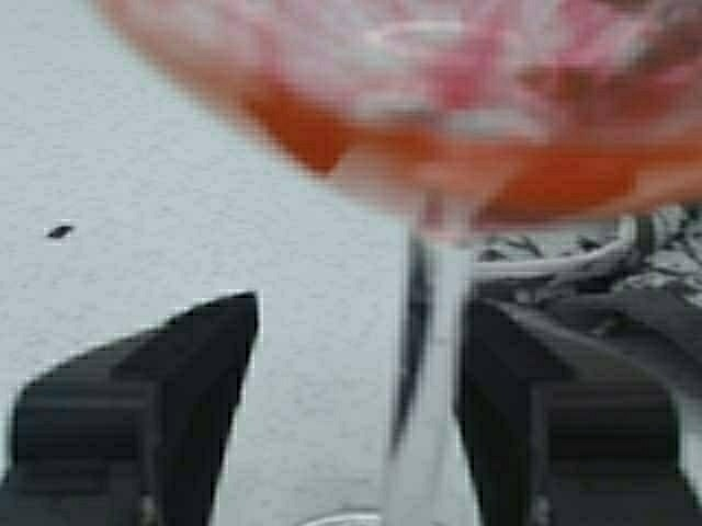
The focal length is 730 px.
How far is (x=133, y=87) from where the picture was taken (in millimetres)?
374

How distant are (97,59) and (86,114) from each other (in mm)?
77

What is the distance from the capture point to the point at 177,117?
346 mm

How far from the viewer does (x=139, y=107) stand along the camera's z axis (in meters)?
0.353

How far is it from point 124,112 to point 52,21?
0.158 m

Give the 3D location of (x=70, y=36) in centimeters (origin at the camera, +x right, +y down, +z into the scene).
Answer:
(-16.9, -14.8, 43.5)

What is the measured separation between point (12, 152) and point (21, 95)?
0.062 metres

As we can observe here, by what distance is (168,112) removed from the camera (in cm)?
35.1

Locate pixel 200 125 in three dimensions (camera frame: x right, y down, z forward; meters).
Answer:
(-0.072, -0.075, 0.343)

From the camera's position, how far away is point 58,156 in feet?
1.031

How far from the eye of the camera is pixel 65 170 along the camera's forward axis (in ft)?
1.010

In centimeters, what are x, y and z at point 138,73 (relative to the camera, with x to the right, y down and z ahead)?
(-11.5, -11.3, 38.9)

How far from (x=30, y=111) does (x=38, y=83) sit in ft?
0.120

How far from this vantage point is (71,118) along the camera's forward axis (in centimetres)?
34.0

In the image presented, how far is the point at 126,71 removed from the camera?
39.1cm

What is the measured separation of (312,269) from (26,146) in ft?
0.466

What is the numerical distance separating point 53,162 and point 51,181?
1.3 cm

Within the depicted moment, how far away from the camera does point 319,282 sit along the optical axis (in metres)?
0.276
